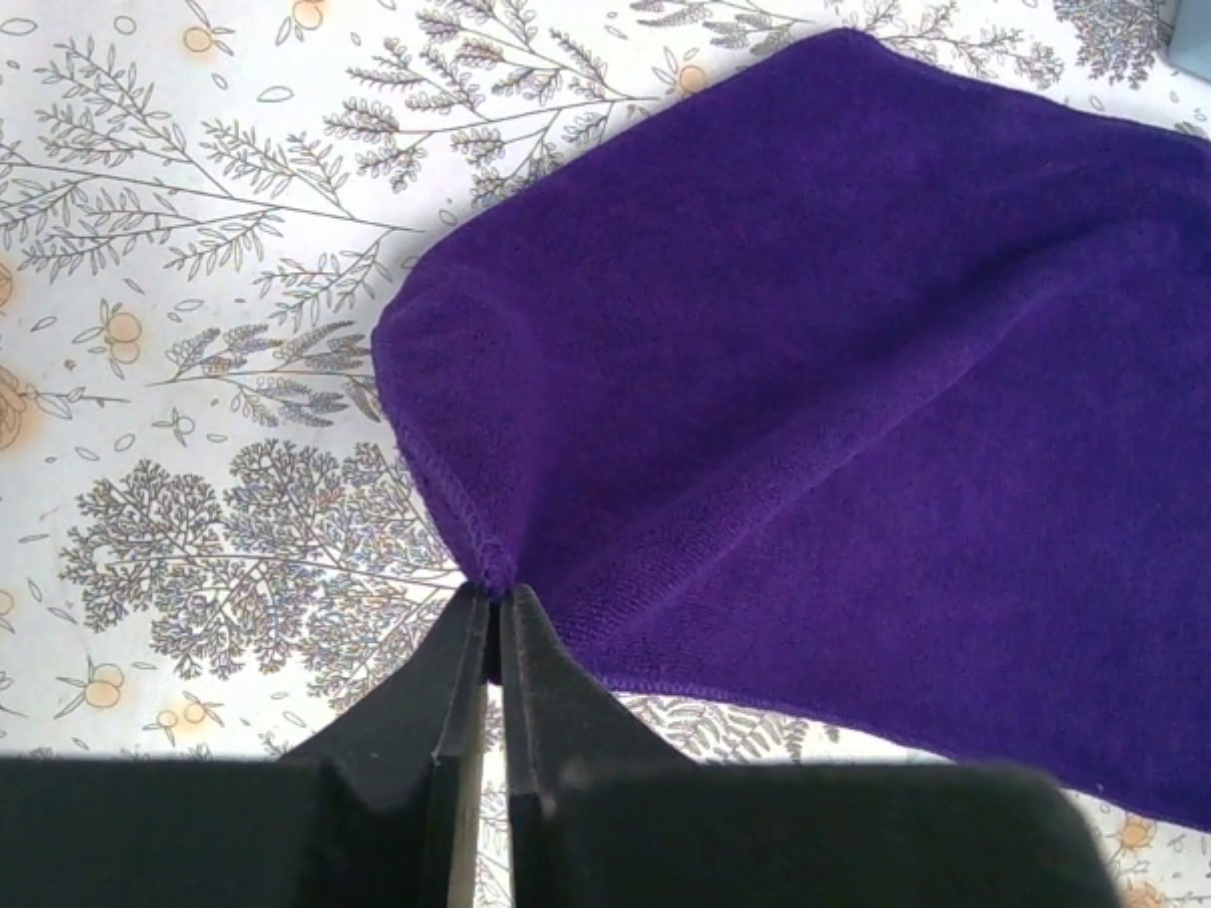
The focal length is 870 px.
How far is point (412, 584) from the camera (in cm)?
30.4
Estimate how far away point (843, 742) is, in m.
0.337
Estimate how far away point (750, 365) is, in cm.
30.7
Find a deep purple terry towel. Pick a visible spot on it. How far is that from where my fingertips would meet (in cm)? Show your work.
Where the fingertips would meet: pixel (494, 603), depth ≈ 14.9 cm
Deep purple terry towel: pixel (869, 381), depth ≈ 30.7 cm
Forward = object depth - fingertip depth = 30.7 - 14.9 = 15.8 cm
Right of the fingertips ≈ 13.1 cm
Down from the fingertips ≈ -5.8 cm
Distance = √(forward² + right² + down²) = √(15.8² + 13.1² + (-5.8)²) = 21.3 cm
